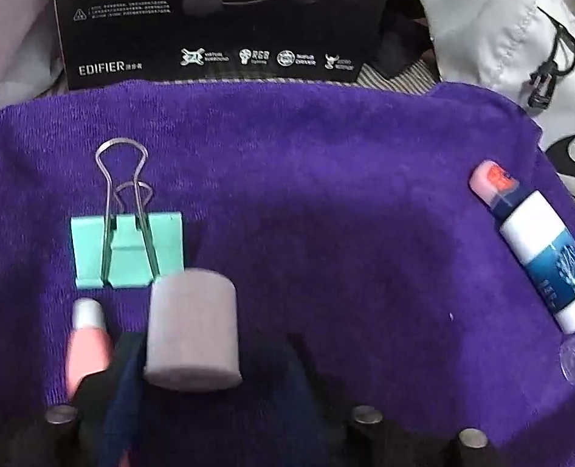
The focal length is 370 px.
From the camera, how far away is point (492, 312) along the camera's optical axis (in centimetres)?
16.6

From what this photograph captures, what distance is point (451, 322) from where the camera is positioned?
15.7 centimetres

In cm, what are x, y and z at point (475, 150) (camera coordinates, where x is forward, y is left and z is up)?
(22.8, -13.0, 5.6)

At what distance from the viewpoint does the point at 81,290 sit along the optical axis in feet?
0.40

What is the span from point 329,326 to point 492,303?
9.5 cm

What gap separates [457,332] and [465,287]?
27 millimetres

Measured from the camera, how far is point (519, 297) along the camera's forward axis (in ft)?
0.58

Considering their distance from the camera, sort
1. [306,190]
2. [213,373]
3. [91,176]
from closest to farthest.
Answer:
[213,373]
[91,176]
[306,190]

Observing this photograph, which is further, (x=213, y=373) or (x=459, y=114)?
(x=459, y=114)

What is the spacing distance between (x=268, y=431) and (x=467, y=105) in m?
0.23

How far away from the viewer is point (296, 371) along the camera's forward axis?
0.322 ft

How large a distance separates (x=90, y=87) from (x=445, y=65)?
279 mm

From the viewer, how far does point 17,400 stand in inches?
3.37

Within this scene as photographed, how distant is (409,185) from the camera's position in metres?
0.20

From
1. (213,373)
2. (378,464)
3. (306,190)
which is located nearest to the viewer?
(378,464)

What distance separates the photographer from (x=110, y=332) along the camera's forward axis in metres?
0.12

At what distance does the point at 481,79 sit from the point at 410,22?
100 millimetres

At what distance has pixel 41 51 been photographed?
0.554 feet

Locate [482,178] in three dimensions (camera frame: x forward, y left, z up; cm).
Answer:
(20.7, -12.2, 3.4)

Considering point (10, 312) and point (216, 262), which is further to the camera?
point (216, 262)

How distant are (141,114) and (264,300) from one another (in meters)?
0.10

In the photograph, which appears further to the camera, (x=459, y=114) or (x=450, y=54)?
(x=450, y=54)

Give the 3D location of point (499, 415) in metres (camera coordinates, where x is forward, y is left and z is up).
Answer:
(0.135, -0.101, -0.078)
